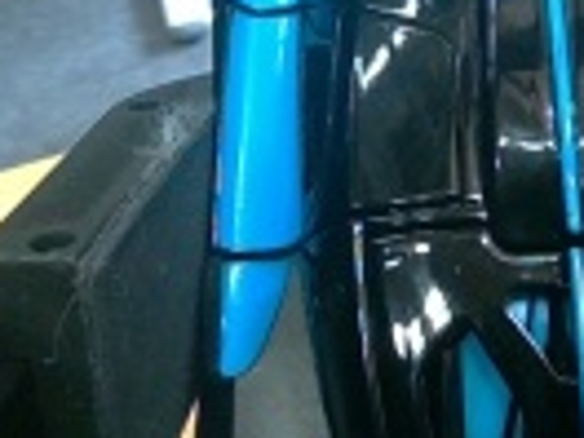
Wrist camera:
Question: Find the depth of the car located at [559, 130]. (Unit: cm) A rough figure will do. Tell me briefly.
Answer: The car located at [559, 130] sits about 8cm away.

Question: I'd like the distance from the camera to pixel [466, 126]. (Unit: cm) A rough figure will do. Tell me briefly.
Answer: Close to 8cm.

Question: hey which is further back, pixel [103, 86] or pixel [183, 272]
Tell me briefly.
Answer: The more distant is pixel [103, 86].

Question: How far back from the lens is pixel [511, 378]? (Unit: cm) A rough figure will do. Tell me briefly.
Answer: Around 8cm.

